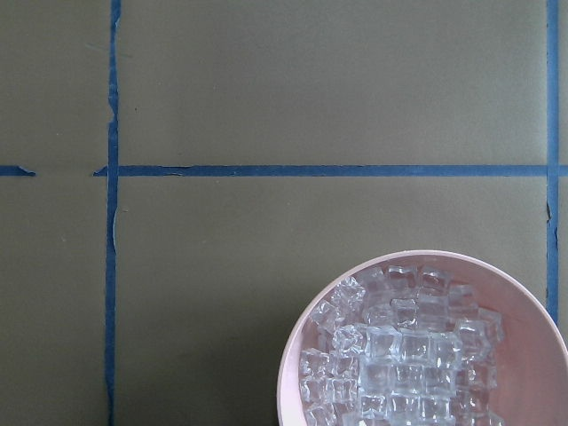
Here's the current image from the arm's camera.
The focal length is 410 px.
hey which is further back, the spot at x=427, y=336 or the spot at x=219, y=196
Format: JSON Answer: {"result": "spot at x=219, y=196"}
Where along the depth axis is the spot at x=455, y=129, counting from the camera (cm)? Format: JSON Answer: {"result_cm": 37.3}
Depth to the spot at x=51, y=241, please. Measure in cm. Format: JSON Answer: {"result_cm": 38.7}
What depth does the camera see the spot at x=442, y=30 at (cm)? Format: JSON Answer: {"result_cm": 37.3}
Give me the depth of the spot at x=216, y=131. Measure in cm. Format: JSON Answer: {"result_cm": 38.1}
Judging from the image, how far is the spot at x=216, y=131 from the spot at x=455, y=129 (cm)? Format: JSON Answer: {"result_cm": 21.9}
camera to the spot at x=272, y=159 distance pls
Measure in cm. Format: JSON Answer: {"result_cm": 37.9}
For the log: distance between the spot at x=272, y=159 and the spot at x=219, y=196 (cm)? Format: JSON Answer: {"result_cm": 6.0}
